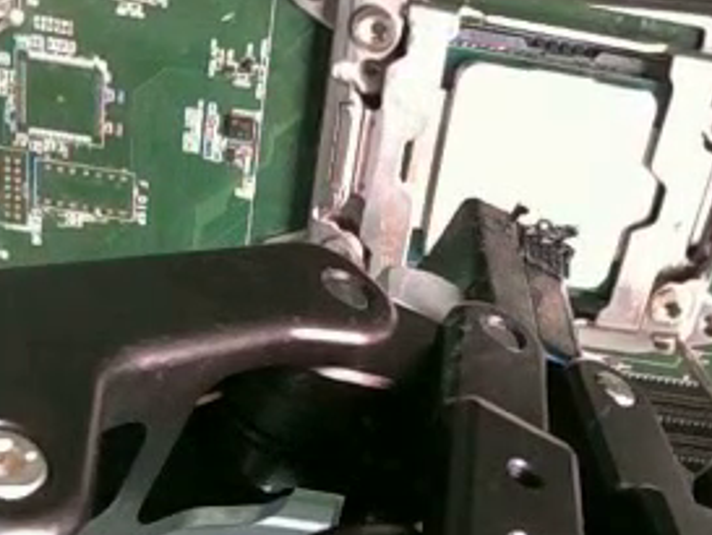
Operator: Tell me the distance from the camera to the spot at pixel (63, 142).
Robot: 20.9 centimetres
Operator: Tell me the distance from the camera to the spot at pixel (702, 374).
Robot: 21.1 centimetres
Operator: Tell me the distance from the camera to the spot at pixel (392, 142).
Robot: 19.8 centimetres
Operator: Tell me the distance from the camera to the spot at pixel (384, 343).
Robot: 11.3 centimetres
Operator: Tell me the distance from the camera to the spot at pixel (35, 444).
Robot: 7.5 centimetres
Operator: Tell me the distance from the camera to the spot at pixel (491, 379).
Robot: 11.2 centimetres
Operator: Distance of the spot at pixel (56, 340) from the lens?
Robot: 8.6 centimetres
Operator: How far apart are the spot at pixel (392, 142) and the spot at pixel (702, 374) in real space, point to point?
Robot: 8.1 centimetres
